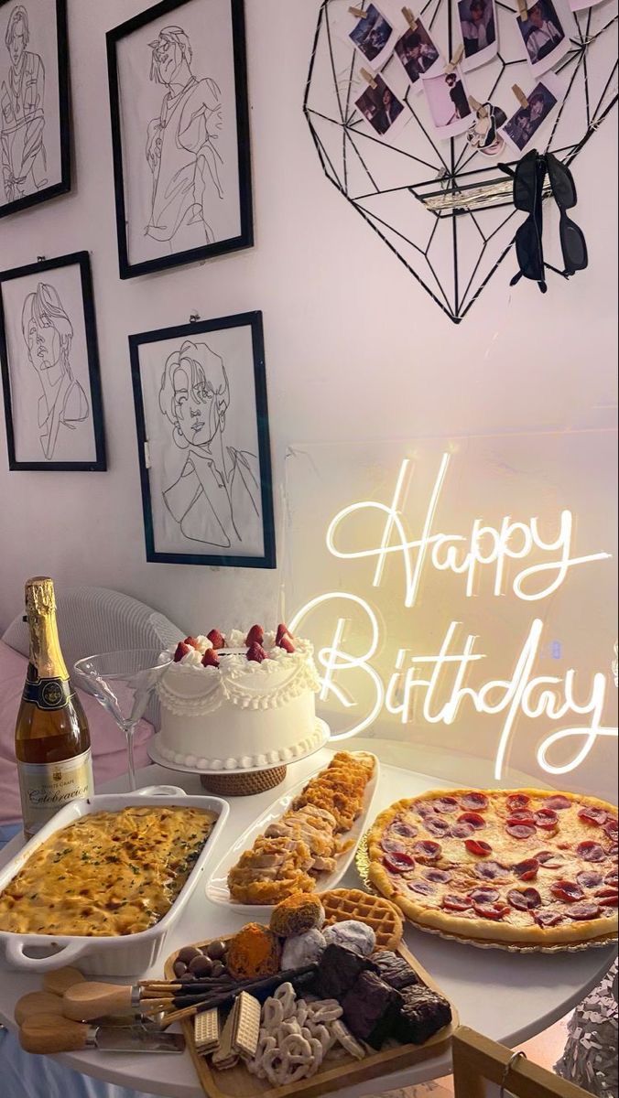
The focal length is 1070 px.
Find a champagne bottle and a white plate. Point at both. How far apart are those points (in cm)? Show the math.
Champagne bottle: pixel (48, 719), depth ≈ 126.6 cm
White plate: pixel (239, 769), depth ≈ 132.1 cm
Offset across the image ≈ 23.4 cm
Depth offset = 132.1 - 126.6 = 5.5 cm
Total distance = √(offset across the image² + depth offset²) = √(23.4² + 5.5²) = 24.0 cm
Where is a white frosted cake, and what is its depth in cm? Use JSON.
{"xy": [240, 702], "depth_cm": 133.0}
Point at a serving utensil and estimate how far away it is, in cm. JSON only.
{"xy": [92, 1037], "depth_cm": 95.6}
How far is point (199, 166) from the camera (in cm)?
148.5
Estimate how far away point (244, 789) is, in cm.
136.9
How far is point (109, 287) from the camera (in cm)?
155.0
